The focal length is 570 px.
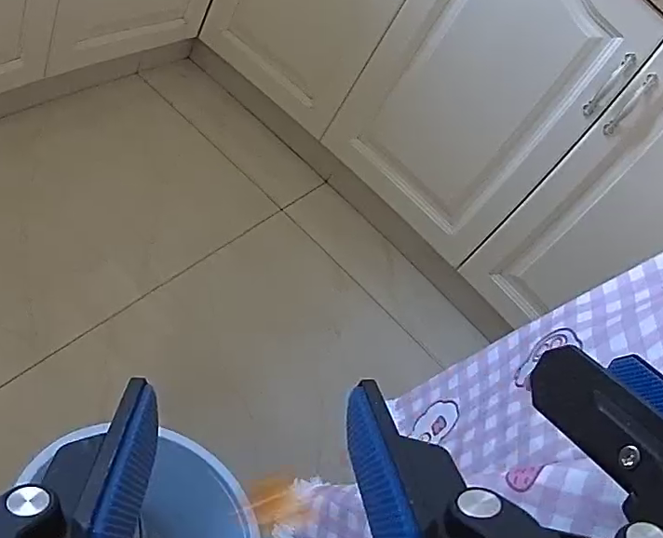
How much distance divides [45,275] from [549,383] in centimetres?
87.3

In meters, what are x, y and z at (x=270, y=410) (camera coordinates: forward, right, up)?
(0.910, -0.095, -0.230)

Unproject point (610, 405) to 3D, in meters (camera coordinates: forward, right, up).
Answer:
(0.121, 0.066, -0.032)

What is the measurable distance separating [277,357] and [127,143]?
20.69 inches

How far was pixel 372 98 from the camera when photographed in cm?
112.6

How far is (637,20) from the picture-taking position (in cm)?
77.4

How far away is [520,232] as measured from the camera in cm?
108.5

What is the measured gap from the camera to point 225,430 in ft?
2.794

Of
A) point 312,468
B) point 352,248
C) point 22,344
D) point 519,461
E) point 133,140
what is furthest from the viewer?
point 352,248

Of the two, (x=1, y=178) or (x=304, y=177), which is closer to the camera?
(x=1, y=178)

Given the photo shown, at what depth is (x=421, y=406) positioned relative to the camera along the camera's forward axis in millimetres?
531

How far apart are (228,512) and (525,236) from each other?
2.578 feet

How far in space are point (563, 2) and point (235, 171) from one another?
733 mm

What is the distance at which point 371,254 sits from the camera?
48.56 inches

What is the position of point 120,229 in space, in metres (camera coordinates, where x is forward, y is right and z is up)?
(0.967, -0.370, 0.070)

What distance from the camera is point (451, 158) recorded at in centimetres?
109.8

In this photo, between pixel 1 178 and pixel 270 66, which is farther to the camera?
pixel 270 66

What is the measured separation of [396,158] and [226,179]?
1.153 feet

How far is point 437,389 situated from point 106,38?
949 millimetres

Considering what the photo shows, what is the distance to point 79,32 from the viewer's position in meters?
0.959

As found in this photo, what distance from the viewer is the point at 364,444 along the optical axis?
104 mm

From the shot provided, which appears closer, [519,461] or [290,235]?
[519,461]

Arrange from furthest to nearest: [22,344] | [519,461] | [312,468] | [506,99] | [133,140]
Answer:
1. [133,140]
2. [506,99]
3. [312,468]
4. [22,344]
5. [519,461]
